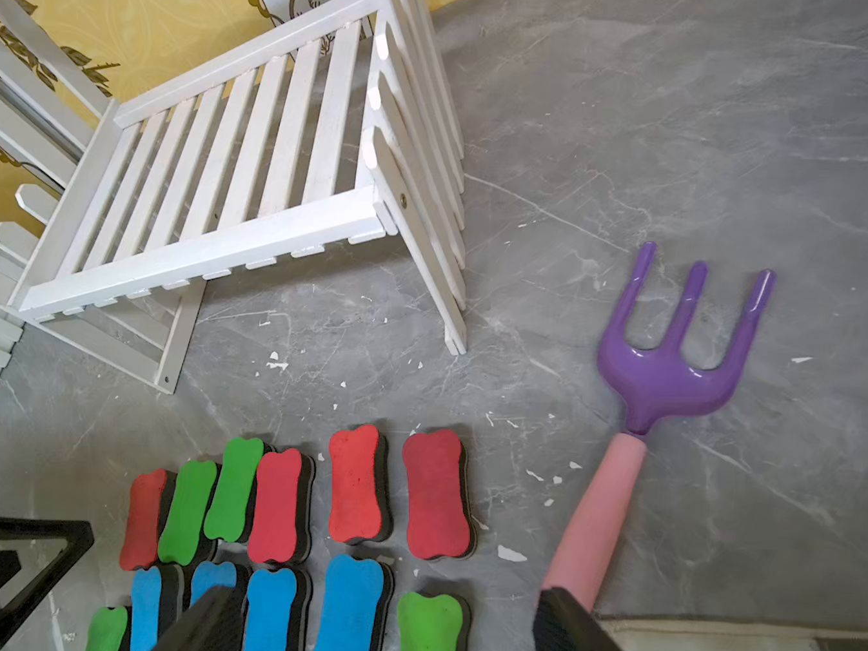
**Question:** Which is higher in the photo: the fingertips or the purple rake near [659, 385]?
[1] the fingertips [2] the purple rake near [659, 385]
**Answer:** 2

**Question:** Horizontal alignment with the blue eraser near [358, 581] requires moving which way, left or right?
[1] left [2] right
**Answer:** 1

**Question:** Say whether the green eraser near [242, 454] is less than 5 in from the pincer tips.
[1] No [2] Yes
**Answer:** 1

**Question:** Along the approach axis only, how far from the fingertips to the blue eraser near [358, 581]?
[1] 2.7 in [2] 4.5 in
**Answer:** 2

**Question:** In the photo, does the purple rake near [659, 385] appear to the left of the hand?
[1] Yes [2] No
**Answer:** 2

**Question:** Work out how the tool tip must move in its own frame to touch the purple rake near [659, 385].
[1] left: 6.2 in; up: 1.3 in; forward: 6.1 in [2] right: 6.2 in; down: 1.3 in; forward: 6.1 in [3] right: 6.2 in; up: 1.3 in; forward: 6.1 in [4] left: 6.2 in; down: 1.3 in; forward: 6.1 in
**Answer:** 2

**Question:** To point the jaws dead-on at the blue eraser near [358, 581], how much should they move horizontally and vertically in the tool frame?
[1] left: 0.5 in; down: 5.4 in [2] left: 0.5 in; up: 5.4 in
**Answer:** 1

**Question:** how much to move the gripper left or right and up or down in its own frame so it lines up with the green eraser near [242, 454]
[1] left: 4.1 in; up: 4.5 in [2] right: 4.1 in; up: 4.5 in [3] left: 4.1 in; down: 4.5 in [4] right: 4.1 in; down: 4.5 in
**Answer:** 3

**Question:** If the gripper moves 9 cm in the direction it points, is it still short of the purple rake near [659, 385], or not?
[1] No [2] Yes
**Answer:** 2

